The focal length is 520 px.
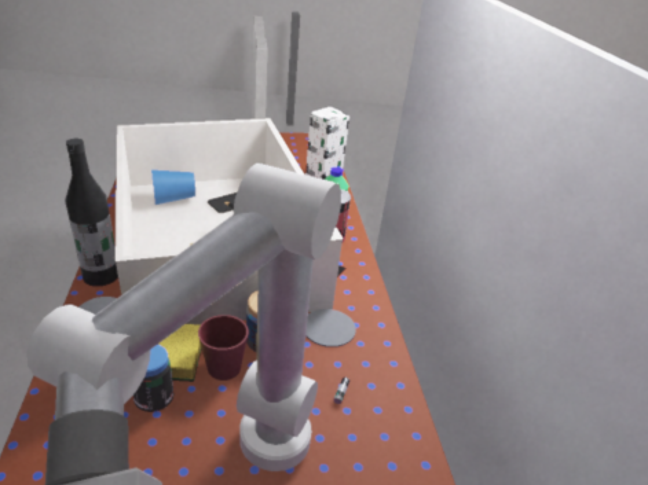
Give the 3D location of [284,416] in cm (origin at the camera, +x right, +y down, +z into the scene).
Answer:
(-5.3, 23.2, 68.1)

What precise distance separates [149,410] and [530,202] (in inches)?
30.89

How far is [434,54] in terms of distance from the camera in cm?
154.8

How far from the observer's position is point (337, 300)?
1.081 metres

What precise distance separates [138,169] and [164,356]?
753 mm

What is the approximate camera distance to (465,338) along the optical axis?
51.20 inches

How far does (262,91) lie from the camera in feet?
9.324

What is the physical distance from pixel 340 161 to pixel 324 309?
54.2 centimetres

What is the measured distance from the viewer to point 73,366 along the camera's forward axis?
471mm

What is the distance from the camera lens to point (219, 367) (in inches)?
33.25

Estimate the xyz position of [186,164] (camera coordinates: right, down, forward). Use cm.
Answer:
(-37.6, -21.5, 141.2)

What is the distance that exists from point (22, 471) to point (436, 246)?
1139mm

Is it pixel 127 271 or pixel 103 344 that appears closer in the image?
pixel 103 344

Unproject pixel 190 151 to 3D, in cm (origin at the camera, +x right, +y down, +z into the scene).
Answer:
(-36.0, -24.5, 139.7)

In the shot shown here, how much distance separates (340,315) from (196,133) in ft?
2.175

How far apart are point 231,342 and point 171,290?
42.1 cm

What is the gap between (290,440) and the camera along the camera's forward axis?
2.452 ft

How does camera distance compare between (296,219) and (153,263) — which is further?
(153,263)

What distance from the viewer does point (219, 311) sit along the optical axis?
0.969 m

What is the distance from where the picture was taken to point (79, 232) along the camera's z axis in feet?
3.177
